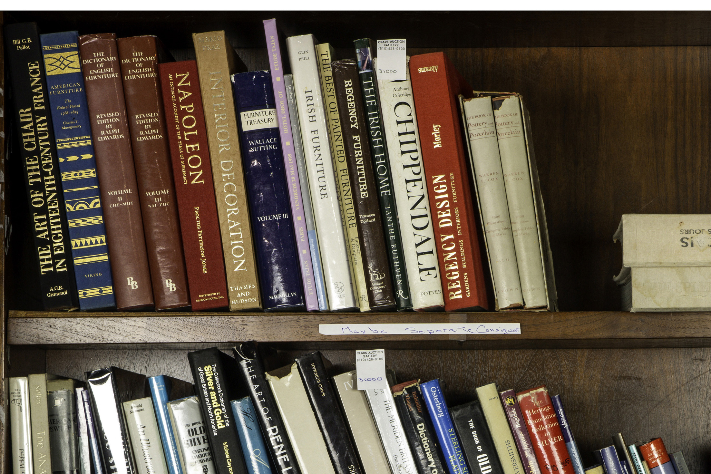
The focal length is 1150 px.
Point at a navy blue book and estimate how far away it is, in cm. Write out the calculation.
Position in the image: (266, 193)
Edges: (250, 72), (285, 310)
Apparent span = √((285 - 250)² + (310 - 72)²) = 241 px
Real span ≈ 26.2 cm
Distance from the camera = focal length · real span / apparent span = 1150 · 26.2 / 241 = 125.0 cm
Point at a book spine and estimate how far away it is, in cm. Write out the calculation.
Position in the image: (287, 161)
Edges: (266, 21), (312, 309)
Apparent span = √((312 - 266)² + (309 - 21)²) = 292 px
Real span ≈ 31.8 cm
Distance from the camera = focal length · real span / apparent span = 1150 · 31.8 / 292 = 125.2 cm
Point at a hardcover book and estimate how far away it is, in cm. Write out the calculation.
Position in the image: (228, 165)
Edges: (211, 33), (244, 308)
Apparent span = √((244 - 211)² + (308 - 33)²) = 277 px
Real span ≈ 30.1 cm
Distance from the camera = focal length · real span / apparent span = 1150 · 30.1 / 277 = 125.0 cm
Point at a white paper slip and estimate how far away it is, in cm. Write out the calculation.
Position in the image: (420, 328)
Edges: (317, 330), (519, 328)
Apparent span = √((519 - 317)² + (330 - 328)²) = 202 px
Real span ≈ 21.6 cm
Distance from the camera = focal length · real span / apparent span = 1150 · 21.6 / 202 = 123.0 cm
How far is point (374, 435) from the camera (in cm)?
125.3
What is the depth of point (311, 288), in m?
1.253
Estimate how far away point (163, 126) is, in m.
1.263
